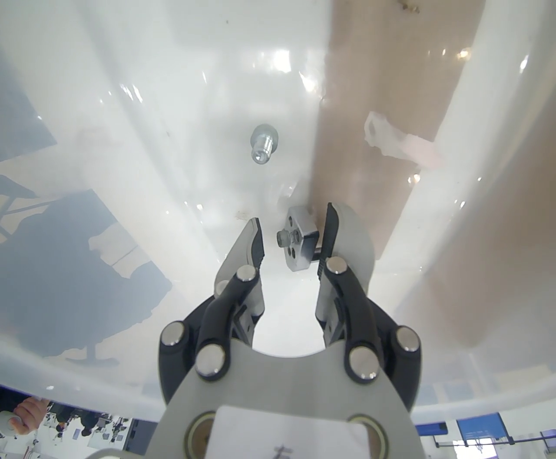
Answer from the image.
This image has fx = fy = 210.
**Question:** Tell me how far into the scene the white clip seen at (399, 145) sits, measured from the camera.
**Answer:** 10.3 centimeters

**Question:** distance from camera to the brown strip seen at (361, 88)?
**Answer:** 8.6 centimeters

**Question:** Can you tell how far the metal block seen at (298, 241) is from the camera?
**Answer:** 11.4 centimeters

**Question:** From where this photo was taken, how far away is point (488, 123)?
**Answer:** 9.5 centimeters

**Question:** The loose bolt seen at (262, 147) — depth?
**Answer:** 8.7 centimeters

